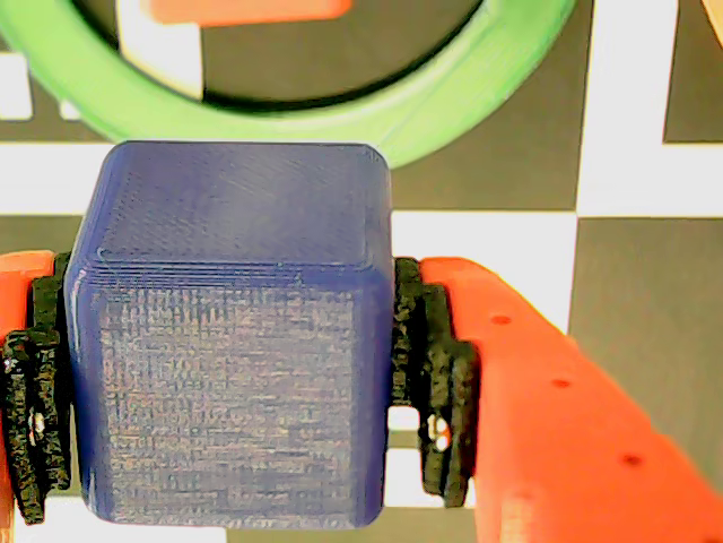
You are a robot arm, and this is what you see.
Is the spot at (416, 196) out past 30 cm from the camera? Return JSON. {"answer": false}
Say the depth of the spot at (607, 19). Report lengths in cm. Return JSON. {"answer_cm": 11.3}
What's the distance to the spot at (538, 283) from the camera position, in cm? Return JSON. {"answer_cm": 13.2}
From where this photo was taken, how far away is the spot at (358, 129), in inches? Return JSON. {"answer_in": 4.7}
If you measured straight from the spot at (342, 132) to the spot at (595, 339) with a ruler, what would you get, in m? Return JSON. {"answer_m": 0.060}
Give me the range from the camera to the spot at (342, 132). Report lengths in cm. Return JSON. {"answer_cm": 12.1}
